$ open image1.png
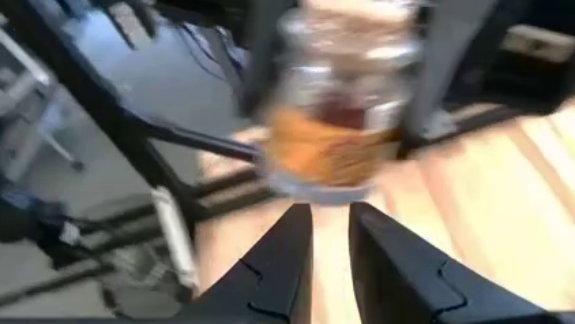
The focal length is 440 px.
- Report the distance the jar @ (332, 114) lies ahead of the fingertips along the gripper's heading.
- 0.8 inches
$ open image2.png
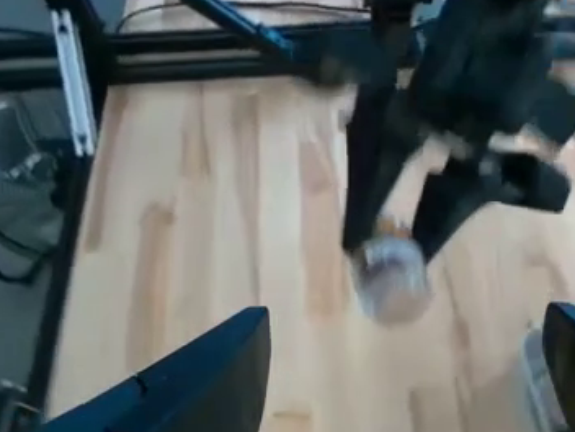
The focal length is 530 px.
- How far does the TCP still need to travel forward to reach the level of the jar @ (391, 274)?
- 7.0 inches
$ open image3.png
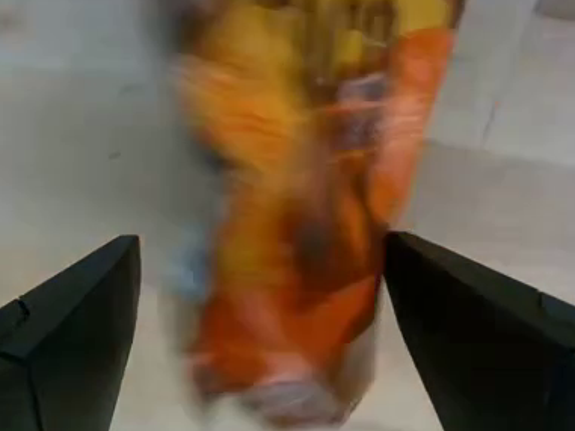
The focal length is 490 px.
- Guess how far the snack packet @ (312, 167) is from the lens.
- 3.6 inches
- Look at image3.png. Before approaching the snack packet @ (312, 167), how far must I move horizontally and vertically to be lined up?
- Right: 0.2 inches, up: 1.0 inches
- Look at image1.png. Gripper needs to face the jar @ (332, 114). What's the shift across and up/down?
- Left: 0.0 inches, up: 0.9 inches
